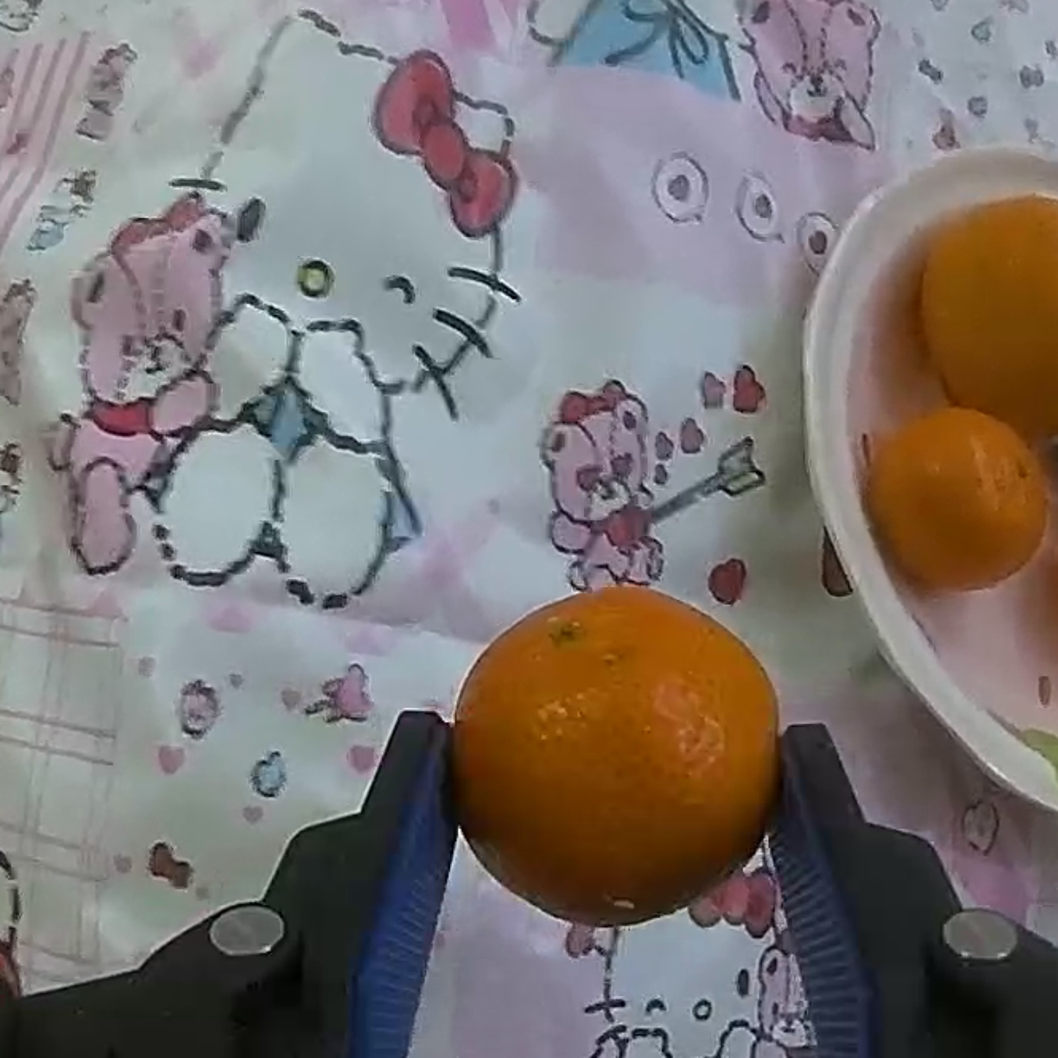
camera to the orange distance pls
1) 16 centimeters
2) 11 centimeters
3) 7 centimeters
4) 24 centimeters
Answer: 2
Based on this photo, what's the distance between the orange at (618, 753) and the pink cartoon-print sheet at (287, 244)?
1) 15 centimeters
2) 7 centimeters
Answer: 1
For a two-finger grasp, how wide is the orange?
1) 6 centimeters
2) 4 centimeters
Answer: 2
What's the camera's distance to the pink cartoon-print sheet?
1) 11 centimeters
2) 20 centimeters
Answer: 2
